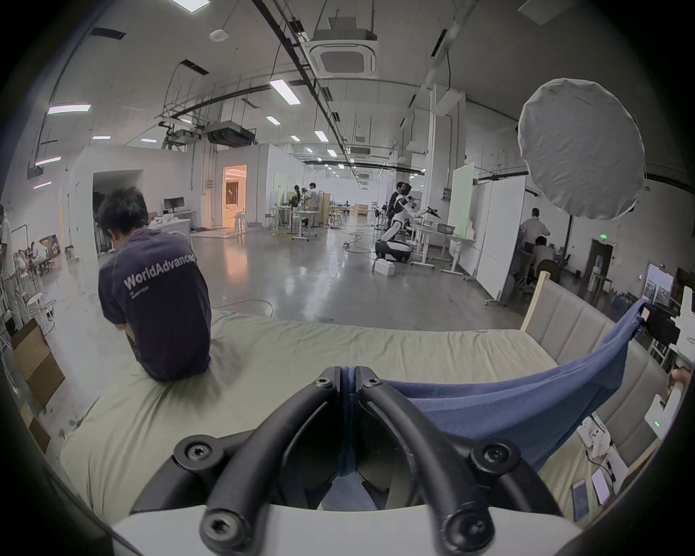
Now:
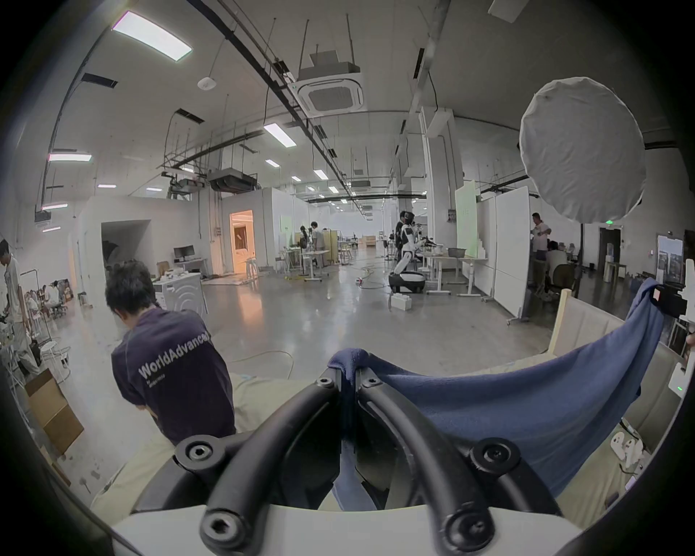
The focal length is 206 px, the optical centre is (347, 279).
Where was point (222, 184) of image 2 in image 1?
[219, 137]
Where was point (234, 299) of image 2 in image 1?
[220, 251]
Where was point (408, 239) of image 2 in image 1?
[402, 206]
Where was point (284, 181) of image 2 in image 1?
[283, 140]
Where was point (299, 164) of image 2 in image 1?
[300, 123]
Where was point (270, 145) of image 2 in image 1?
[273, 101]
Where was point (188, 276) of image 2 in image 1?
[177, 222]
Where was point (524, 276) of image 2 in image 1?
[508, 262]
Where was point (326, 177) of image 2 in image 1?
[326, 139]
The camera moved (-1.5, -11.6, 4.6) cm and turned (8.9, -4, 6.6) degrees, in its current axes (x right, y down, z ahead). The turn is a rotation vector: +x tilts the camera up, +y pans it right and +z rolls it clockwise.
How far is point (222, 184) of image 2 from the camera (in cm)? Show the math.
Same point in image 1: (219, 137)
Lens distortion: too large to triangulate
Estimated depth ~ 546.1 cm
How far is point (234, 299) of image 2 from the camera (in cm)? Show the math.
Same point in image 1: (220, 251)
Lens distortion: too large to triangulate
Estimated depth ~ 400.7 cm
